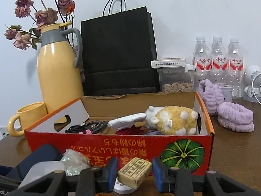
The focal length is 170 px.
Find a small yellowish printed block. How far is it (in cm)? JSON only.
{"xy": [134, 173], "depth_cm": 12.7}
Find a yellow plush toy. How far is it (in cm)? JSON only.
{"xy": [171, 122], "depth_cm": 26.9}
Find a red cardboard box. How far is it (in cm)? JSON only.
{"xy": [112, 145], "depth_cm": 23.3}
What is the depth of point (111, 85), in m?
0.57
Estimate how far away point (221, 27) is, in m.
0.50
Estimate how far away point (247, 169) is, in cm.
21.9
